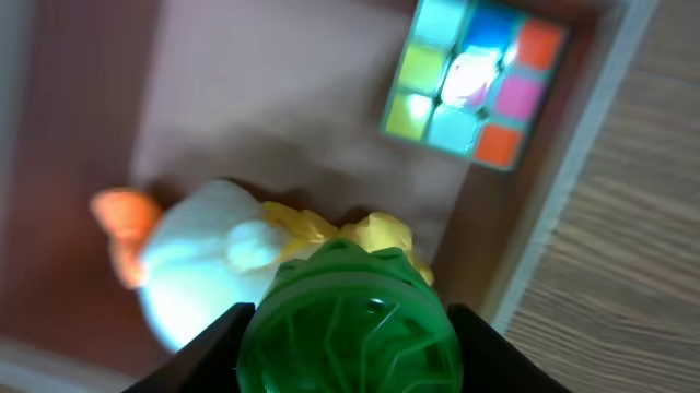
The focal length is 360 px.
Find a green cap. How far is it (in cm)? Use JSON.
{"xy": [351, 332], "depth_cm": 7.3}
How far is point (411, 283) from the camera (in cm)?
8.2
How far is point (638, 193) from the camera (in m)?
0.191
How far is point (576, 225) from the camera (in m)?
0.196
